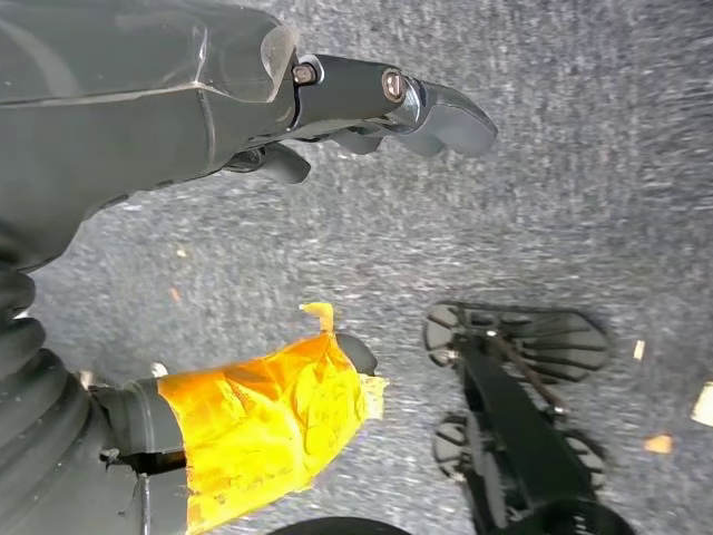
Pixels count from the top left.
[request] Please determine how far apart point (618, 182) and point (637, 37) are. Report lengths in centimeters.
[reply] 14.9 cm
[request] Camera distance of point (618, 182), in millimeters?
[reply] 526 mm
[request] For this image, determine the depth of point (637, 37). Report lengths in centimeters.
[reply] 48.7 cm
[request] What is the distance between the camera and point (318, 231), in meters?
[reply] 0.723 m
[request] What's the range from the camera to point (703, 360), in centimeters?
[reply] 53.0 cm
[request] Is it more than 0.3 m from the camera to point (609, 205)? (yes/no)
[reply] Yes
